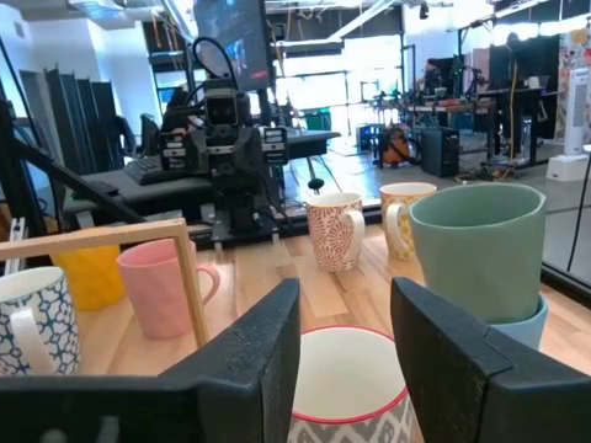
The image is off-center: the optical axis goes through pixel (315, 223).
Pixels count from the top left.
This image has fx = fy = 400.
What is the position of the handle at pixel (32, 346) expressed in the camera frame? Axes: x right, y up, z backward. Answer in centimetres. (-25.7, -11.2, -36.4)
